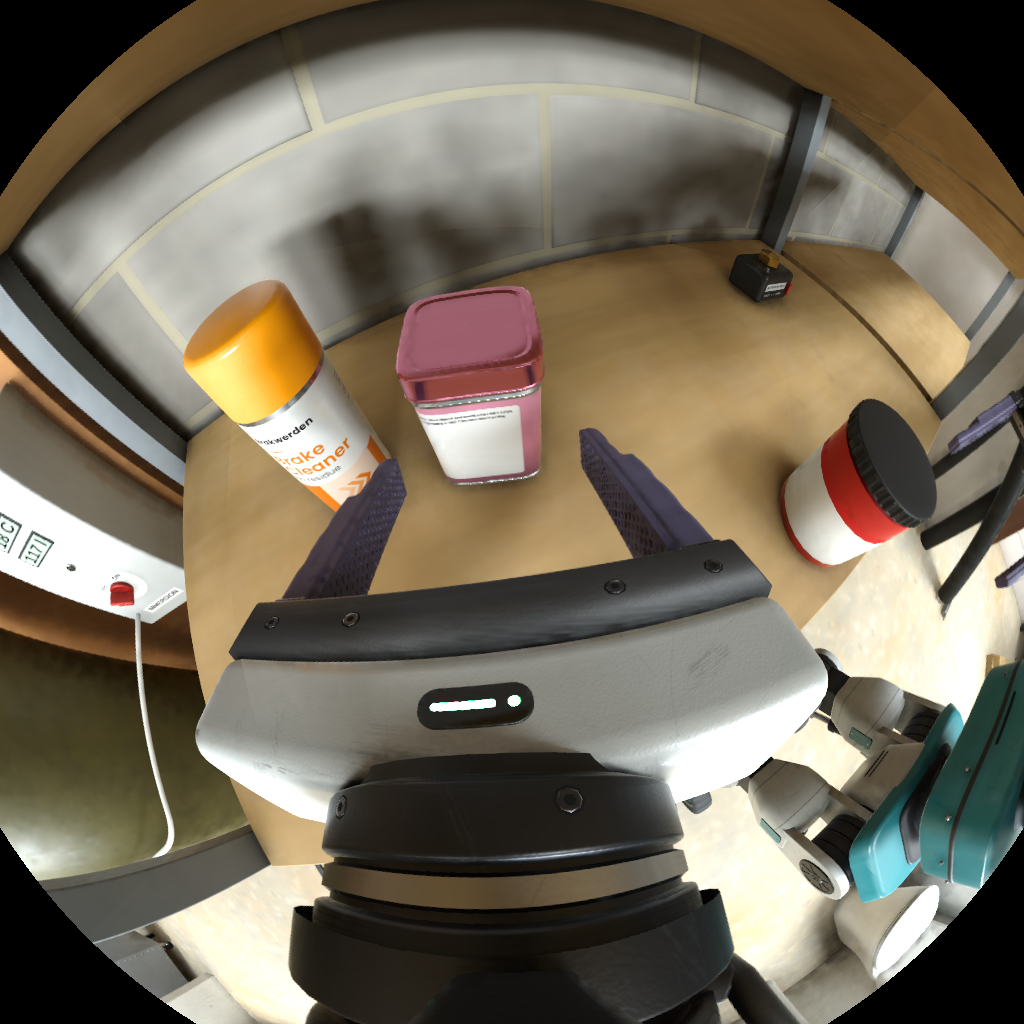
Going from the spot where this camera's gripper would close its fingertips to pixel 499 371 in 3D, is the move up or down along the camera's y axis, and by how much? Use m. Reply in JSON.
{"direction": "up", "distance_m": 0.038}

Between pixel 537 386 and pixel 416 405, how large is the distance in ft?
0.21

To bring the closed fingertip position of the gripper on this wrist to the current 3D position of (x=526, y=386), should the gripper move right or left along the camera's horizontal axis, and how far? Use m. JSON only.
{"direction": "right", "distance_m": 0.020}

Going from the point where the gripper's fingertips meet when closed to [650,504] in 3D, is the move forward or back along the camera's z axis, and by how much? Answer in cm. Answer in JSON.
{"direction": "back", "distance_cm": 8.7}

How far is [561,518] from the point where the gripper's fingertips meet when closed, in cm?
7.6

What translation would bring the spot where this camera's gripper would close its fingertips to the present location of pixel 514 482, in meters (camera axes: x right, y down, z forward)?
(0.014, 0.007, 0.062)

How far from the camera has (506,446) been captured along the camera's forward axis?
226 mm

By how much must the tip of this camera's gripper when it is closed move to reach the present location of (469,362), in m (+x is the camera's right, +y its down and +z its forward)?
(-0.008, -0.044, -0.040)

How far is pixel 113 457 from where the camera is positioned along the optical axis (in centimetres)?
24.1

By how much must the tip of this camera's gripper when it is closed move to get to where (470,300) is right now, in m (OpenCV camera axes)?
(-0.012, -0.096, -0.018)

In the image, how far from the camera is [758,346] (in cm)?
31.8

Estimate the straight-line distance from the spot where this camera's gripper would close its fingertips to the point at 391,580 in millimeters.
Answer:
113

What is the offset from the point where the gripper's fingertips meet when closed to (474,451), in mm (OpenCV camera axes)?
(-11, -10, 22)

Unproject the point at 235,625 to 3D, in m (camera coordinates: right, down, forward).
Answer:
(-0.235, 0.096, 0.235)

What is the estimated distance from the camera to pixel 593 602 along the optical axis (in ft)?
0.23

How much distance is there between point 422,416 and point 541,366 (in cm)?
7.2

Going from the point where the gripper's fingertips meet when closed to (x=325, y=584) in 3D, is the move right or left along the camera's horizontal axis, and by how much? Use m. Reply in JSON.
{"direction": "left", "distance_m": 0.047}

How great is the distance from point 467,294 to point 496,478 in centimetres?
13.0

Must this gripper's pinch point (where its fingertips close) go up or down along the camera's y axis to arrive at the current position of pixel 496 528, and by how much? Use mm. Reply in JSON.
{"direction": "down", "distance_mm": 40}

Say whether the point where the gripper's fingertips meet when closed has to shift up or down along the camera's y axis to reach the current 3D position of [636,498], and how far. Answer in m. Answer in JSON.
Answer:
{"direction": "down", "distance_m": 0.024}
